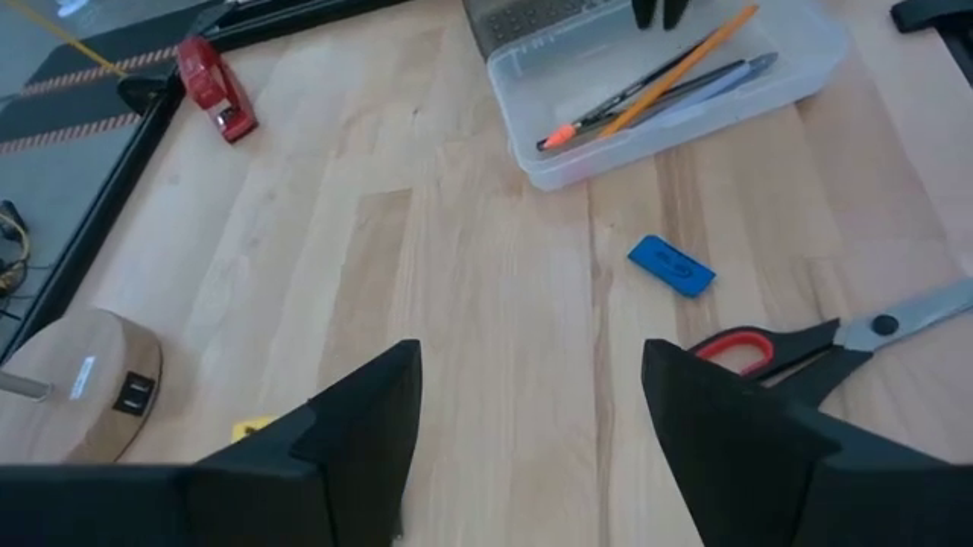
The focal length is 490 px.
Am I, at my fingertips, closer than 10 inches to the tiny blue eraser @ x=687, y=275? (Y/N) Y
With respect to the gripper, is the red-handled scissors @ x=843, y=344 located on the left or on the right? right
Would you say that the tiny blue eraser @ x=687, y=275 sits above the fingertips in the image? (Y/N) Y
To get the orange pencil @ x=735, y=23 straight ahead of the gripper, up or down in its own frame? up
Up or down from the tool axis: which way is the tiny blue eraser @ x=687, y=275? down
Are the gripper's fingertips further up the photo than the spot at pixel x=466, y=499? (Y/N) Y
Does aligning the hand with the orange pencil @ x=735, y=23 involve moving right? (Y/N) Y
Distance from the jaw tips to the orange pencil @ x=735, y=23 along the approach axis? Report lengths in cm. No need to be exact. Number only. 30
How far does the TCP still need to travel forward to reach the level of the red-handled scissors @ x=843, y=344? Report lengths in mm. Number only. 120
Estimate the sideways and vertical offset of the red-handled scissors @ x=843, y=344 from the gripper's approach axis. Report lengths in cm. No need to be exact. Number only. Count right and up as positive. [16, -6]
